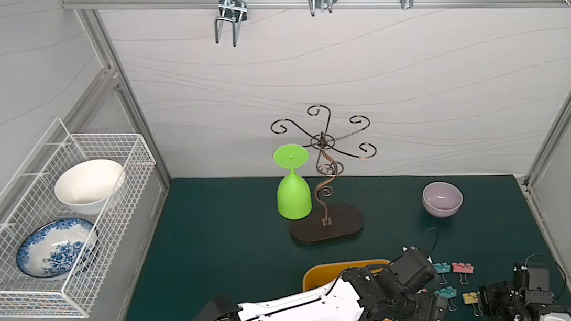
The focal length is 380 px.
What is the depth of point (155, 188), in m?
1.224
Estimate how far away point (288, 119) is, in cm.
90.8
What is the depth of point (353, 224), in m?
1.113
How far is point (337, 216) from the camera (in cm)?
111.8
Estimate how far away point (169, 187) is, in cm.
123.4
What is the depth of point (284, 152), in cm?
82.3
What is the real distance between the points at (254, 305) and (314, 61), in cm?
68.3
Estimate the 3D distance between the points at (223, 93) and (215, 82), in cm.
3.3
